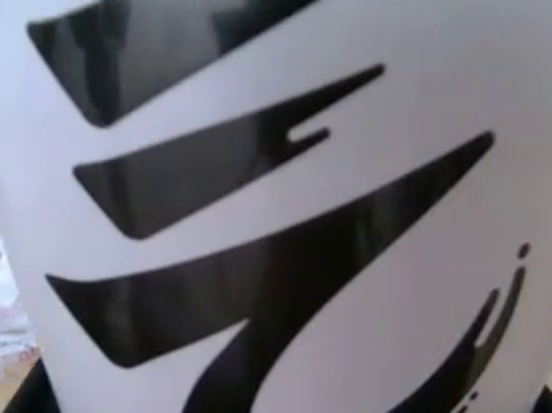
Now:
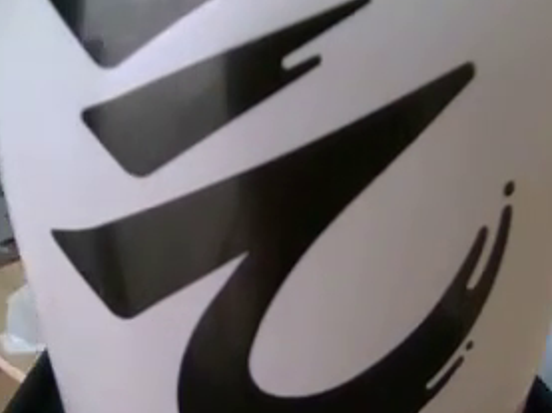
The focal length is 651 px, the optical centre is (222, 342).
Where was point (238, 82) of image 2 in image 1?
moved
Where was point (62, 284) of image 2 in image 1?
moved
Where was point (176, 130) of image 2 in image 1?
moved
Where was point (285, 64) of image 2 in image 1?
moved
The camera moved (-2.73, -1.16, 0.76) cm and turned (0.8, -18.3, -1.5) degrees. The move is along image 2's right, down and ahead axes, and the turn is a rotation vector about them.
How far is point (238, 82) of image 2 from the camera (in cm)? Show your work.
Same point in image 1: it moved, so can't triangulate
Estimated depth: about 5.1 cm
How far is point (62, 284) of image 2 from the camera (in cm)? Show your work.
Same point in image 1: it moved, so can't triangulate
Estimated depth: about 6.7 cm
